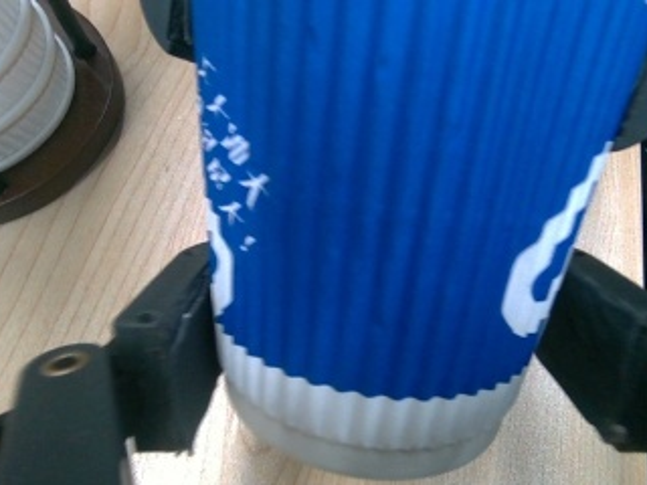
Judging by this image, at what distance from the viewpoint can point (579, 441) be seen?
14.2cm

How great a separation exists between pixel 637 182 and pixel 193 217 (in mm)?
181

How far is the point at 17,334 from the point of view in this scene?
0.484 ft

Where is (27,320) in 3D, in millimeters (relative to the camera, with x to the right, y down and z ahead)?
(-100, 26, 149)

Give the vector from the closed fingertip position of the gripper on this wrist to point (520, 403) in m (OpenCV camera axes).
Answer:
(0.054, 0.047, 0.032)

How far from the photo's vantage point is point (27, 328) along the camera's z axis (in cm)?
14.8

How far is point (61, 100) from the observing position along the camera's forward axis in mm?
161

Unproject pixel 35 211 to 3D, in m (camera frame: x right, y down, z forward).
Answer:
(-0.106, -0.012, 0.163)

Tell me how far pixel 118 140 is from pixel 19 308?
7.1 centimetres

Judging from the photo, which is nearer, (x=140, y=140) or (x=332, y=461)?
(x=332, y=461)

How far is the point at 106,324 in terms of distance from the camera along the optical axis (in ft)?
0.491

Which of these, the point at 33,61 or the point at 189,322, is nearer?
the point at 189,322

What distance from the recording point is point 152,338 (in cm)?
6.6

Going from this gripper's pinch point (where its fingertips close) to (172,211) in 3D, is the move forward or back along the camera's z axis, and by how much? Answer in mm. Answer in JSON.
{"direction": "forward", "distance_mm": 53}

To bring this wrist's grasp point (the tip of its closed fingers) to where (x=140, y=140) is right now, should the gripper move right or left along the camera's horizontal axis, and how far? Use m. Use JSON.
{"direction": "left", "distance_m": 0.085}

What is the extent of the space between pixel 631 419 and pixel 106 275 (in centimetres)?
15.4

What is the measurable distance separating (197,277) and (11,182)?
116mm

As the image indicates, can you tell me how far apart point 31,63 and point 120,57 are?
0.052 m

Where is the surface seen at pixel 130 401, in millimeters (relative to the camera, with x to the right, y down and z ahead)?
(-29, 24, 67)

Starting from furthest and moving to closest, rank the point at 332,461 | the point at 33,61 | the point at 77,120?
the point at 77,120 → the point at 33,61 → the point at 332,461

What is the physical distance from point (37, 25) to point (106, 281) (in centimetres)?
8.8

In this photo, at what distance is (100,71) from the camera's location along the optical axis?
173mm

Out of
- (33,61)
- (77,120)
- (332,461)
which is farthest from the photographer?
(77,120)

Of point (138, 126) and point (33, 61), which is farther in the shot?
point (138, 126)

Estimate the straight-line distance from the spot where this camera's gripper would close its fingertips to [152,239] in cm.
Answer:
8.9

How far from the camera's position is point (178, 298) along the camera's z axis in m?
0.075

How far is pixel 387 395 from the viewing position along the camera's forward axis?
2.40 inches
